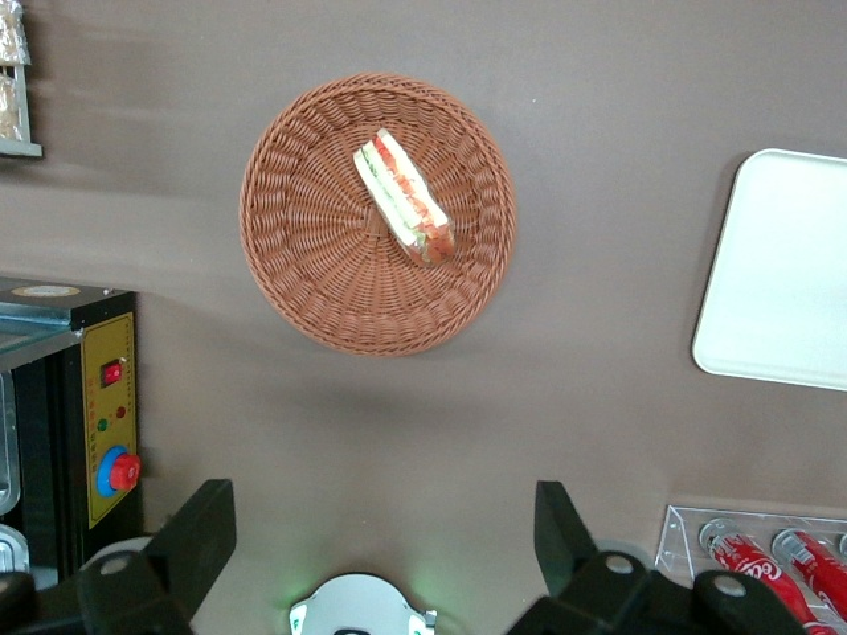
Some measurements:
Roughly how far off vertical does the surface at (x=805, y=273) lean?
88 deg
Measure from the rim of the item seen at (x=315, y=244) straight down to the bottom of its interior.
44mm
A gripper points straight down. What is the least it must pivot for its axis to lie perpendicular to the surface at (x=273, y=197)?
57 deg
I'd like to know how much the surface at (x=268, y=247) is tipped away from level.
58 deg
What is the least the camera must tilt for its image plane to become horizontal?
12 deg
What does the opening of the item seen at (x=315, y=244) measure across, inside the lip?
274mm
